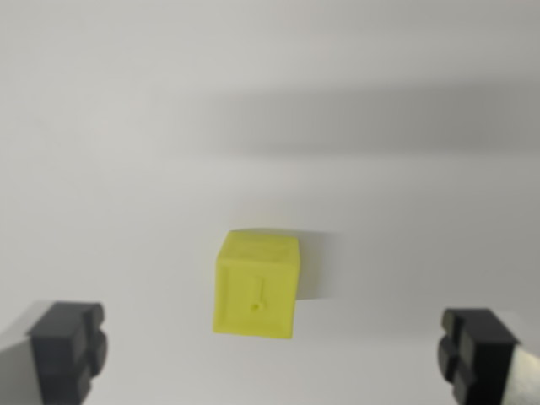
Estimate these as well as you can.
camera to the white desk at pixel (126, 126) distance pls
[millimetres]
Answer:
Somewhere near 304 millimetres.
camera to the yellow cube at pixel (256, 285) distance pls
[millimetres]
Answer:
Somewhere near 279 millimetres.
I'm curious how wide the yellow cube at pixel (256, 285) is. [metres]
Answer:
Best guess: 0.054 metres.
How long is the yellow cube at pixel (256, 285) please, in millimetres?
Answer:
It measures roughly 76 millimetres.
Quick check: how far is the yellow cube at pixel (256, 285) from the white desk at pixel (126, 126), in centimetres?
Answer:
My estimate is 14.4 centimetres.
